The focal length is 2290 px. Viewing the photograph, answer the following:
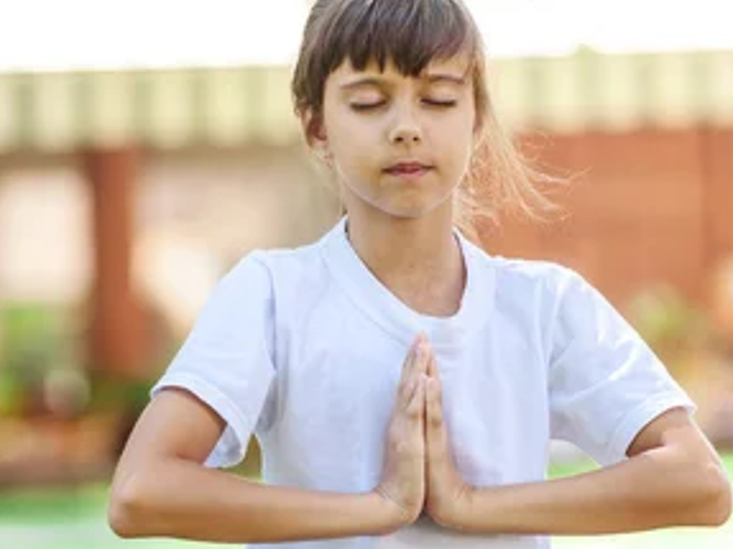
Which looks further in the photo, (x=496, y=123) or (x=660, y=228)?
(x=660, y=228)

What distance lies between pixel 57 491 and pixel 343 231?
417 inches

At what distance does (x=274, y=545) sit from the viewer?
3.95 m

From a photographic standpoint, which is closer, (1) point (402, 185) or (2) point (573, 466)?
(1) point (402, 185)

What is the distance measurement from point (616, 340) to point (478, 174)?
0.58 m

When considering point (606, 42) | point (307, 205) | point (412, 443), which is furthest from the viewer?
point (307, 205)

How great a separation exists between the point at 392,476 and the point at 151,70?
968 cm

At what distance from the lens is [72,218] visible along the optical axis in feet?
52.9

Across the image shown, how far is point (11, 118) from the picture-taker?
13.4m

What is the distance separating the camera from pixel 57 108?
1338cm

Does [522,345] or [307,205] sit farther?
[307,205]

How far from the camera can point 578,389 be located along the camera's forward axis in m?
4.06

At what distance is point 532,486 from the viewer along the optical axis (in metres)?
3.83

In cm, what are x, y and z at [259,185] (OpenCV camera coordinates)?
(-75, -63, 1623)

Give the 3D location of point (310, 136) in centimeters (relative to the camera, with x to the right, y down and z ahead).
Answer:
(-10, -24, 409)

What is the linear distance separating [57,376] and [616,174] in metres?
4.16

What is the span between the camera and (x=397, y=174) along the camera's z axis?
3.90 meters

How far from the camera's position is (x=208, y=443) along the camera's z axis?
3.79 metres

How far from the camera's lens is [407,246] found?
4055mm

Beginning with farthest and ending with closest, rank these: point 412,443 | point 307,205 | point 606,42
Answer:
point 307,205 → point 606,42 → point 412,443

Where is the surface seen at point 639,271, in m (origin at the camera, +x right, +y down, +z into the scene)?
(1.93, -0.02, 16.14)

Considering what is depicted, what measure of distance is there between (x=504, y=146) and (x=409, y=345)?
0.47 m

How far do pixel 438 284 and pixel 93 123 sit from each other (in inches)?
372
